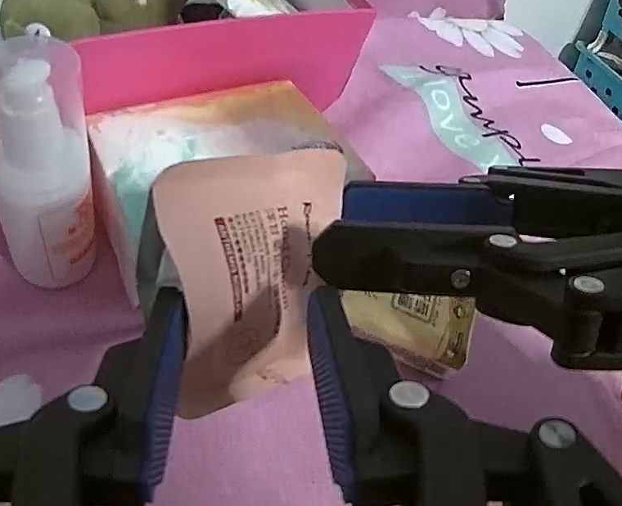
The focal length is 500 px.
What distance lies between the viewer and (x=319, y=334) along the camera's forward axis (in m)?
0.108

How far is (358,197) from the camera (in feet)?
0.487

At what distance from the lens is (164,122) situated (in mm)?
223

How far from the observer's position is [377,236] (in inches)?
4.80

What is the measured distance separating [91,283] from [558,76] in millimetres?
502

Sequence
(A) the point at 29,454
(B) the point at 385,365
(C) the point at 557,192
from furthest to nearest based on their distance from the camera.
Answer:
(C) the point at 557,192
(B) the point at 385,365
(A) the point at 29,454

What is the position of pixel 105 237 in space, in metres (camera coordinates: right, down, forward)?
(-0.103, -0.006, 0.239)

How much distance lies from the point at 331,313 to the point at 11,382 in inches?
6.31

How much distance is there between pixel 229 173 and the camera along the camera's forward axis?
0.115m

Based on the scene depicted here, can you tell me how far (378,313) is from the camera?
23.5 cm

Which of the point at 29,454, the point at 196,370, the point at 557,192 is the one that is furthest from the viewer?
the point at 557,192

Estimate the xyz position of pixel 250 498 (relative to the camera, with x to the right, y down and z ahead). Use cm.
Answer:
(-2.2, 10.3, 19.2)

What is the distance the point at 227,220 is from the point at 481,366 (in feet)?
0.649

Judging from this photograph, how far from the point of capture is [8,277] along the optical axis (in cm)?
21.2

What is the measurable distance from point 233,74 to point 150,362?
19.9cm

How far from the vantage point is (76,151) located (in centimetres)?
17.2

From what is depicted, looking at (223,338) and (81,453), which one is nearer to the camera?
(81,453)

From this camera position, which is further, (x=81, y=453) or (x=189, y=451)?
(x=189, y=451)

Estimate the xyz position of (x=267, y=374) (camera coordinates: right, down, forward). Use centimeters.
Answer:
(-1.1, 3.3, 13.2)

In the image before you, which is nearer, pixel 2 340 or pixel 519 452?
pixel 519 452

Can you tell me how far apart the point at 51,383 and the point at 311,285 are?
13.8cm

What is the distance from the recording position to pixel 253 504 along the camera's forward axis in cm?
19.1

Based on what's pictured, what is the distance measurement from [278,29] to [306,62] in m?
0.037
